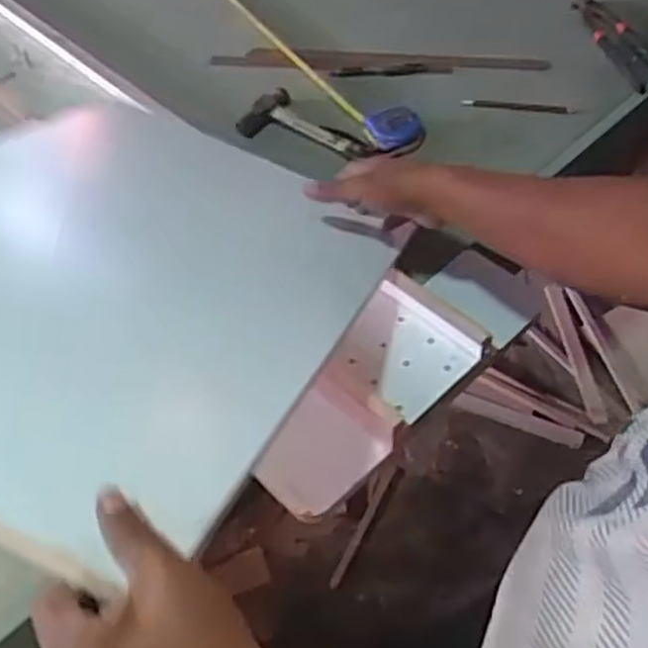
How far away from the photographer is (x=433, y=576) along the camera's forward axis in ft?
5.02

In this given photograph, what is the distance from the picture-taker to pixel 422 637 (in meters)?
1.46

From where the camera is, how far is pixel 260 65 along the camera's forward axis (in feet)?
3.88

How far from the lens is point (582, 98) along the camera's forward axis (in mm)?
1062

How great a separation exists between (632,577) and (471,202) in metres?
0.40

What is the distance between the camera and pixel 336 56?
1154 millimetres

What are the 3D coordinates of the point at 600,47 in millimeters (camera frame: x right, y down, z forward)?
(397, -397, 1140)

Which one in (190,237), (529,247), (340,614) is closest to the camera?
(529,247)

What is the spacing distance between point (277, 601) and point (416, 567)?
284mm

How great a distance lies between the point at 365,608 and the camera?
1.48m

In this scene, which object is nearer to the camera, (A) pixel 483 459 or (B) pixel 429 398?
(B) pixel 429 398

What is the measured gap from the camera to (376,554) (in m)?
1.55

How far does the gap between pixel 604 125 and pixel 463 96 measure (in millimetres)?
192

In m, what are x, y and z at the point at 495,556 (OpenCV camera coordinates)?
(0.347, 0.472, 1.568)

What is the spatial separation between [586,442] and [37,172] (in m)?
1.32

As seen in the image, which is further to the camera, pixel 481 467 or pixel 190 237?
pixel 481 467

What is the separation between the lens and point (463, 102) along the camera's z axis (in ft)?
3.56

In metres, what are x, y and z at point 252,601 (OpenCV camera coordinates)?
(-0.137, 0.532, 1.477)

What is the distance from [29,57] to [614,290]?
98.6 cm

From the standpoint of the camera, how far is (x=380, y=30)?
153.1 cm

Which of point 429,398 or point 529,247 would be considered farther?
point 429,398

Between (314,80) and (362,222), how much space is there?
36.0 cm

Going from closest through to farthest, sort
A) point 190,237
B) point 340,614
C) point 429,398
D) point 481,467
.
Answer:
point 429,398
point 190,237
point 340,614
point 481,467
